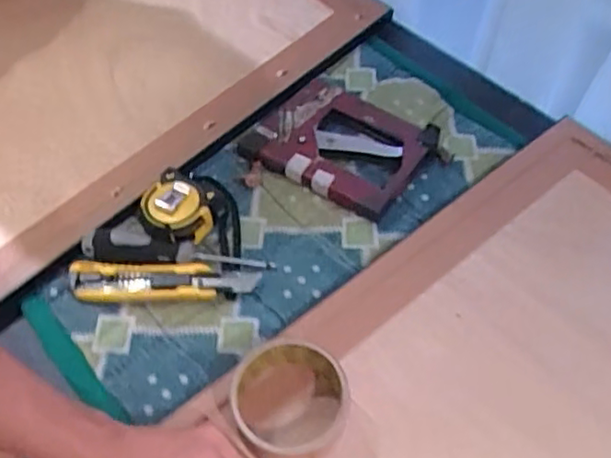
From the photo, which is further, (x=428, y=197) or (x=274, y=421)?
(x=428, y=197)

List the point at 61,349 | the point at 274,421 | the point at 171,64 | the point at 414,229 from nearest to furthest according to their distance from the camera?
the point at 274,421
the point at 61,349
the point at 414,229
the point at 171,64

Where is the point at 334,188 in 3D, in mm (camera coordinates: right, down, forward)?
(28, -38, 602)

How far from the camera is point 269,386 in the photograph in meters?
0.498

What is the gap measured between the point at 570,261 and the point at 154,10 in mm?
525

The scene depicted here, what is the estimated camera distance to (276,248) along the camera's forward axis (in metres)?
0.581

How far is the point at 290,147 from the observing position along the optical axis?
636mm

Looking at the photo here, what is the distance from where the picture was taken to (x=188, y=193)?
58.4 cm

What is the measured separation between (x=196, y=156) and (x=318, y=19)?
9.37 inches

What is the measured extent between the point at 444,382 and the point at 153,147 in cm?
36.2

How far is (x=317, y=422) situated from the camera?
1.592 feet

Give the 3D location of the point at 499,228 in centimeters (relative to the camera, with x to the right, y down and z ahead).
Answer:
(17.8, 0.0, 58.0)

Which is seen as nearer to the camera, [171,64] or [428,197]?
[428,197]

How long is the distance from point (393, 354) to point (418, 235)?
12.0 cm

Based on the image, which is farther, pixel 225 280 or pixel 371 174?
pixel 371 174

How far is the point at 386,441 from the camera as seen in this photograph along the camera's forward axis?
47.6 centimetres

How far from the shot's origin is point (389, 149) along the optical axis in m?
0.624

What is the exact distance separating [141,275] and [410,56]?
0.383 metres

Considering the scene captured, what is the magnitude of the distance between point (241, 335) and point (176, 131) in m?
0.236

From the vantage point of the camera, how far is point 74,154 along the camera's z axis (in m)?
0.632

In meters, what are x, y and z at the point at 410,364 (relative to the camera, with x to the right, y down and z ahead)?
(0.085, 0.109, 0.506)

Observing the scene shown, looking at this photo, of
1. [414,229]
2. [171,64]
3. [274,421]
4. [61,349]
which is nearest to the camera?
[274,421]

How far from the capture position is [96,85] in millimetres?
664
